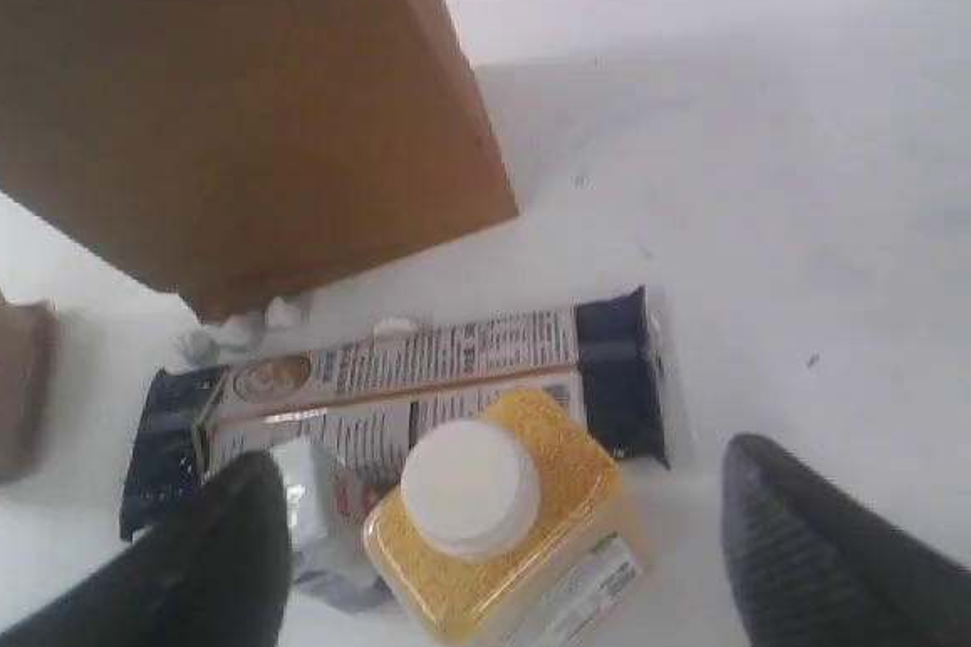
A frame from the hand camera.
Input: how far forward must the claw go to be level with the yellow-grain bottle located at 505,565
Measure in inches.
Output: 4.2 inches.
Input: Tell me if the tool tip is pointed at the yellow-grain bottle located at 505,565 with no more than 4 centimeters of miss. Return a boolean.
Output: False
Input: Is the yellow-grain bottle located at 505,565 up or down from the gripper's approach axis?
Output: Down.
